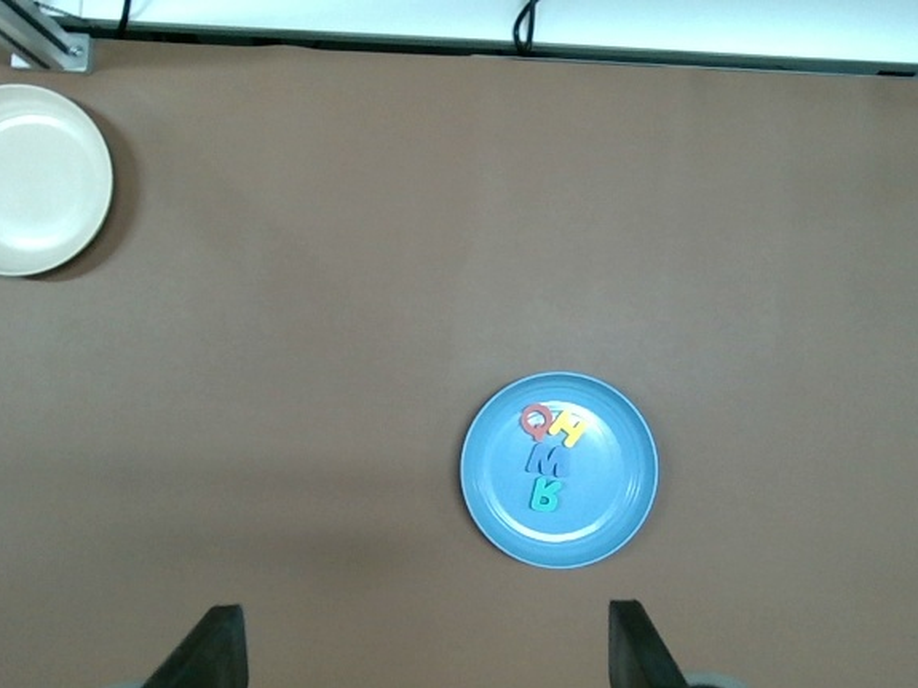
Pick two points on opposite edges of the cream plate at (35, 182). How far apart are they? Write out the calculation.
Actual size ≈ 19.3 cm
Edges: (34, 86), (34, 273)
Apparent size = 273 - 86 = 187 px
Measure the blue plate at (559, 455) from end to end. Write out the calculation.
Actual size ≈ 19.7 cm
Edges: (460, 470), (656, 470)
Apparent size = 656 - 460 = 196 px
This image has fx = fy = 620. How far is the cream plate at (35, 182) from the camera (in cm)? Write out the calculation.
Distance = focal length · actual size / apparent size = 620 · 19.3 / 187 = 64.0 cm
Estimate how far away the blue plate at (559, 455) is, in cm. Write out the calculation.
Distance = focal length · actual size / apparent size = 620 · 19.7 / 196 = 62.3 cm
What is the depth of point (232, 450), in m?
0.646
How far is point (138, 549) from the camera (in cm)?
64.5
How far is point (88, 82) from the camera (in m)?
0.654
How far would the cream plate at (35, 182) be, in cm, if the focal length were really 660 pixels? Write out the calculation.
Distance = focal length · actual size / apparent size = 660 · 19.3 / 187 = 68.1 cm
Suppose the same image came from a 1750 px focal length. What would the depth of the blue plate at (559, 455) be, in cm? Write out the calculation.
Distance = focal length · actual size / apparent size = 1750 · 19.7 / 196 = 175.9 cm
